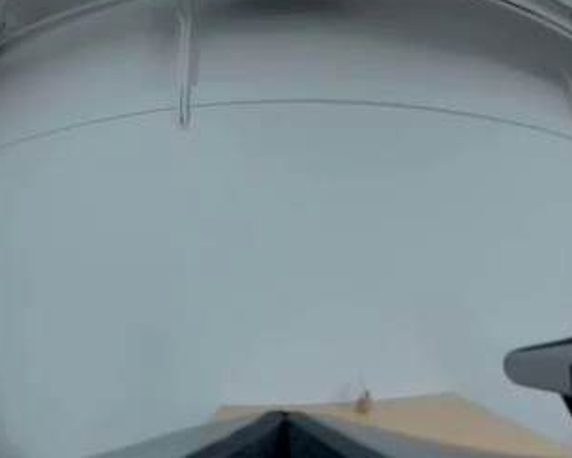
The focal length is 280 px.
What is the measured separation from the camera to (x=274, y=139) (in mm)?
1216

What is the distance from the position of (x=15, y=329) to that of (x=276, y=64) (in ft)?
5.80

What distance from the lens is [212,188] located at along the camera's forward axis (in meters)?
1.14

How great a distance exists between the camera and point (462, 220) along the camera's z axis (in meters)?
1.18

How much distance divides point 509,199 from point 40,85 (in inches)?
102.04

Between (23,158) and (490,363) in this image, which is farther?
(23,158)

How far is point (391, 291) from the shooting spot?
1077 mm

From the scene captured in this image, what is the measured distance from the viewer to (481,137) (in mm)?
1308

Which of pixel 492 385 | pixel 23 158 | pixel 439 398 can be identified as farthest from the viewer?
pixel 23 158

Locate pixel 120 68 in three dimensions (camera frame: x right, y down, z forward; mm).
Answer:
(-843, -876, 1296)

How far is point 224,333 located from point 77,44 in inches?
73.40

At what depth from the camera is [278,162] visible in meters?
1.19

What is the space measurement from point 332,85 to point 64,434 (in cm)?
202.0

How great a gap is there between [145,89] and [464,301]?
1759mm

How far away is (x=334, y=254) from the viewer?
1102 millimetres

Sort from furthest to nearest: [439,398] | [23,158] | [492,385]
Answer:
[23,158]
[492,385]
[439,398]

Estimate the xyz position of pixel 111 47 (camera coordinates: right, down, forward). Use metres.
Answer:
(-0.945, -1.054, 1.334)

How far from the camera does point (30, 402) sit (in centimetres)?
84.1

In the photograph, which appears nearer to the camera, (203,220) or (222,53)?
(203,220)

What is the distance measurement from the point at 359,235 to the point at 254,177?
0.49 metres

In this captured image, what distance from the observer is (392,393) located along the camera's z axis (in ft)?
3.19

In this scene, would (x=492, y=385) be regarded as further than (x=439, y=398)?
Yes

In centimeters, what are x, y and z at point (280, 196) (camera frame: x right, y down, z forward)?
(-2.2, -13.3, 115.1)
